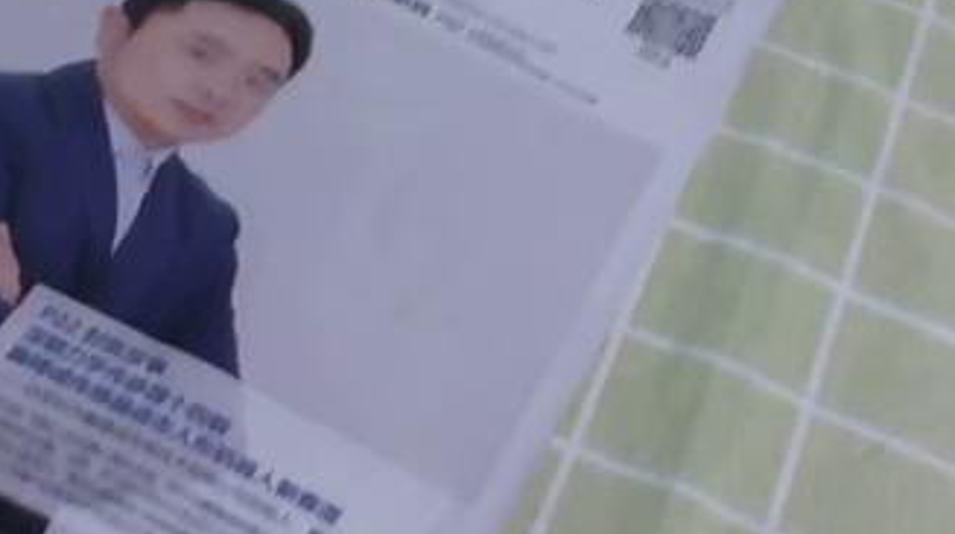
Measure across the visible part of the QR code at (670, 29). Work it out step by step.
True size ≈ 2.1 cm
Endpoints: (634, 11), (702, 45)
Size in pixels = √((702 - 634)² + (45 - 11)²) = 76 px
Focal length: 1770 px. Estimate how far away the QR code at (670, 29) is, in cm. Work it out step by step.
Depth = focal length × true size / size in pixels = 1770 × 2.1 / 76 = 48.9 cm
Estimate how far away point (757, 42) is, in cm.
50.4
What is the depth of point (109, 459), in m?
0.373
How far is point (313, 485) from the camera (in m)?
0.381
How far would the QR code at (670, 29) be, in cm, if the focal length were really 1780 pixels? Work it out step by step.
Depth = focal length × true size / size in pixels = 1780 × 2.1 / 76 = 49.2 cm
